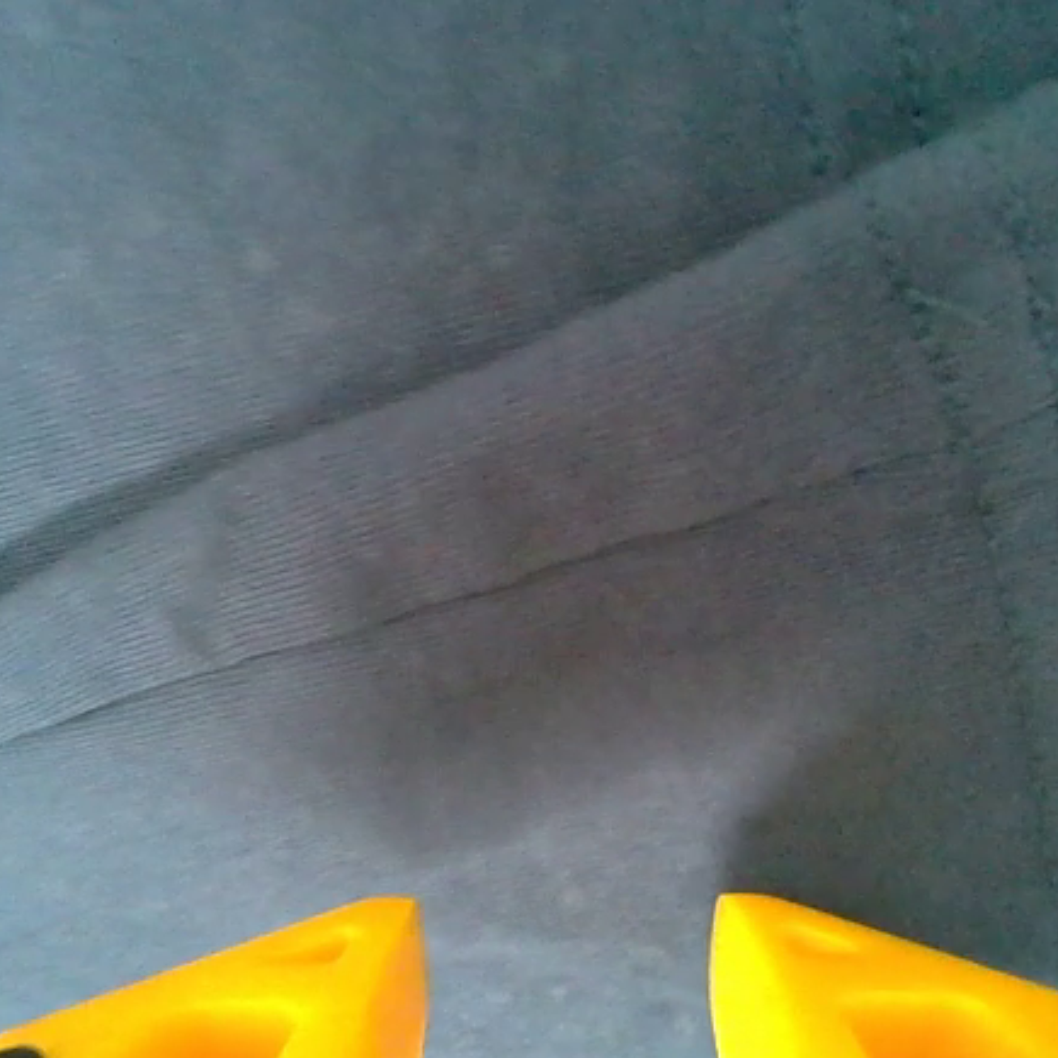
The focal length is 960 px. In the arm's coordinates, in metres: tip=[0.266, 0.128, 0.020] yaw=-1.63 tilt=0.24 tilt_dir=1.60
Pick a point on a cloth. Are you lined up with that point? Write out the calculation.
Cloth: at (552, 471)
Going straight down, the gripper lands at: (584, 876)
Error right in the picture: about -0.003 m
Error up in the picture: about 0.045 m
Picture right, in the arm's axes = (cos(yaw), sin(yaw)) = (cos(-1.63), sin(-1.63)) = (-0.059, -0.998)
Picture up, in the arm's axes = (-sin(yaw), cos(yaw)) = (0.998, -0.059)
Move = error right * picture right + error up * picture up = -0.003 * (-0.059, -0.998) + 0.045 * (0.998, -0.059) = (0.045, 0.000) m
Target = tip + move = (0.266, 0.128) + (0.045, 0.000) = (0.311, 0.128) m
Length of the move = sqrt(0.045^2 + 0.000^2) = 0.045 m
Lined up (within 0.02 m)? 0.045 >= 0.02, so no
